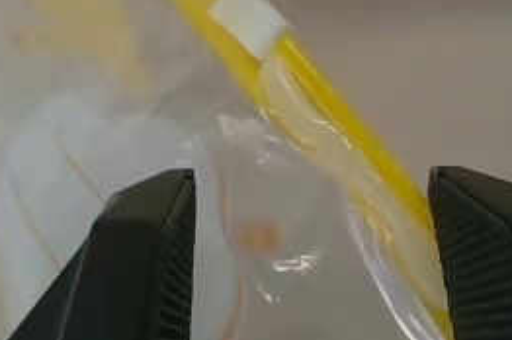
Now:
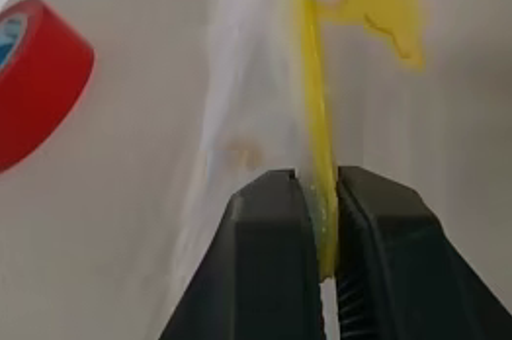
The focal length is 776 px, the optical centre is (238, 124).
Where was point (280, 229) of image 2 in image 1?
on the gripper
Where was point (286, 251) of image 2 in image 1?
on the gripper
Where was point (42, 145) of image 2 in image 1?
out of view
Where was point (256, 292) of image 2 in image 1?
on the gripper
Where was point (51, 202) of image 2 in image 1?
out of view
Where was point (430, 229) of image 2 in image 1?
on the gripper
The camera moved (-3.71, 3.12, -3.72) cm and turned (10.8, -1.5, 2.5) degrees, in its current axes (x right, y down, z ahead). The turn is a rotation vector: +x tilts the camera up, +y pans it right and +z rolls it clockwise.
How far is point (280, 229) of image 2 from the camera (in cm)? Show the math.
Match in image 1: it moves with the camera, so can't triangulate
Estimated depth ≈ 7.7 cm
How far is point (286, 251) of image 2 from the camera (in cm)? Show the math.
Match in image 1: it moves with the camera, so can't triangulate
Estimated depth ≈ 7.5 cm
